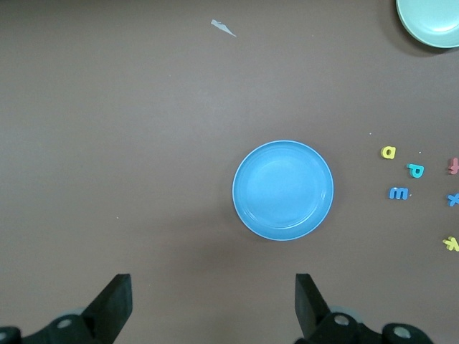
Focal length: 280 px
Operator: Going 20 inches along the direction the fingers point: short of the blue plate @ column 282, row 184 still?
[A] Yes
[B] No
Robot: [B] No
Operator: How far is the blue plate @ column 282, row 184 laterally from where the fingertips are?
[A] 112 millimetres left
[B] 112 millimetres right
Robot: [B] 112 millimetres right
